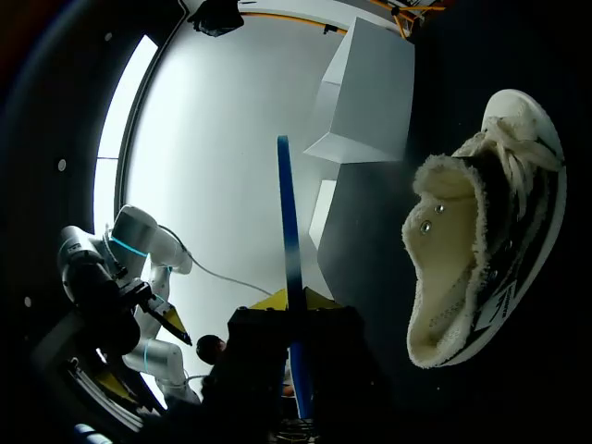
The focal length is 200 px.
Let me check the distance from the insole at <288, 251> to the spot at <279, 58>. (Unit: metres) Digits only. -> 1.74
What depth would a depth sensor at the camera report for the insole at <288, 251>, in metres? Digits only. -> 0.10
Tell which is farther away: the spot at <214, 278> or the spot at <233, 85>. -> spot at <214, 278>
